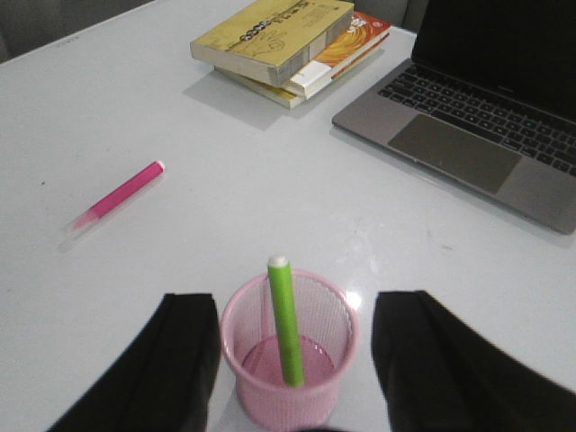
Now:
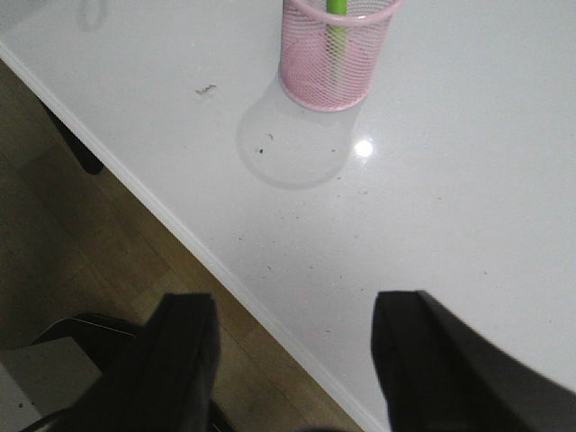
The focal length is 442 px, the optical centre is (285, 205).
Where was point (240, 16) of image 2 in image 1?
hidden
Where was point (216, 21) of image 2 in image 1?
hidden
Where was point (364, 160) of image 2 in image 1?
out of view
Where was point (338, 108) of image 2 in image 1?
out of view
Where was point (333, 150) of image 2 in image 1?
out of view
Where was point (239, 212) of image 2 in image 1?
out of view
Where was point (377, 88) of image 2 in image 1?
[345, 400]
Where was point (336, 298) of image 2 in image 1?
out of view
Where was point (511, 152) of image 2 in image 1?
out of view
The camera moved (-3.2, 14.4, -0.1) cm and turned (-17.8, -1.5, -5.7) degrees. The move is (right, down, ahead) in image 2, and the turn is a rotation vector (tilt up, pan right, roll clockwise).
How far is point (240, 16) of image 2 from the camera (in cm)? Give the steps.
Match in image 1: hidden, so can't triangulate
Depth ≈ 41.1 cm
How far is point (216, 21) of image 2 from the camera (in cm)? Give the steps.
Match in image 1: hidden, so can't triangulate
Depth ≈ 40.8 cm
